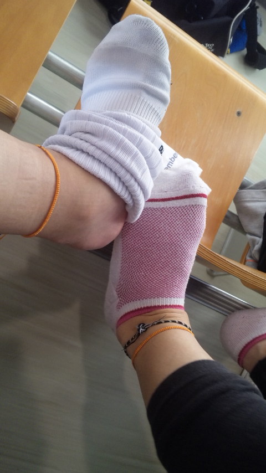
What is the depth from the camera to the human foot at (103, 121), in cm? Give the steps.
Opposite edges: (136, 15), (129, 222)
Actual span across the line of sight ≈ 21.8 cm
Span in pixels = √((136 − 129)² + (222 − 15)²) = 207 px
Focal length ≈ 350 px
Distance from the camera = focal length × actual span ÷ span in pixels = 350 × 21.8 ÷ 207 = 36.9 cm
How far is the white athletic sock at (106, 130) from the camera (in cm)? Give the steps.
Opposite edges: (136, 15), (131, 222)
Actual span across the line of sight ≈ 21.9 cm
Span in pixels = √((136 − 131)² + (222 − 15)²) = 207 px
Distance from the camera = focal length × actual span ÷ span in pixels = 350 × 21.9 ÷ 207 = 37.0 cm
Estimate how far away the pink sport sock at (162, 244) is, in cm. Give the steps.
Opposite edges: (184, 160), (142, 314)
Actual span across the line of sight ≈ 17.9 cm
Span in pixels = √((184 − 142)² + (314 − 160)²) = 160 px
Distance from the camera = focal length × actual span ÷ span in pixels = 350 × 17.9 ÷ 160 = 39.2 cm
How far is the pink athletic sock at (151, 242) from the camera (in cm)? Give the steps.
Opposite edges: (174, 153), (130, 318)
Actual span across the line of sight ≈ 19.3 cm
Span in pixels = √((174 − 130)² + (318 − 153)²) = 171 px
Distance from the camera = focal length × actual span ÷ span in pixels = 350 × 19.3 ÷ 171 = 39.5 cm
